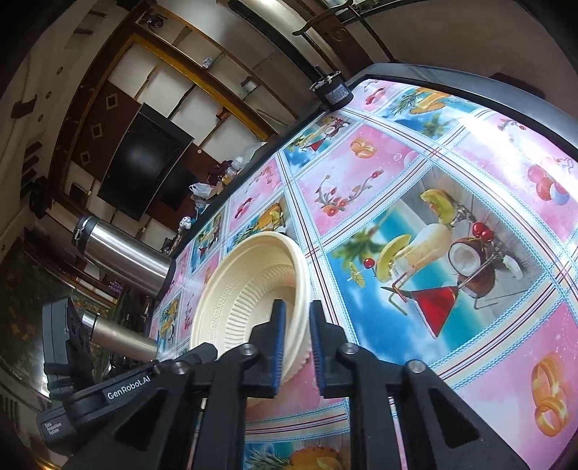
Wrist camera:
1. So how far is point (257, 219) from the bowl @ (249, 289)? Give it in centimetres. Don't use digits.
fifteen centimetres
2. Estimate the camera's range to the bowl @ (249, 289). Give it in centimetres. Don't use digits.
twenty centimetres
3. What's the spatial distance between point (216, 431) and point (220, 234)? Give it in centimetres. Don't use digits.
thirty-eight centimetres
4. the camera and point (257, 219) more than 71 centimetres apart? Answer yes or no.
no
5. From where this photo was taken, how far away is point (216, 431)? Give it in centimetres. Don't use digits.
four centimetres
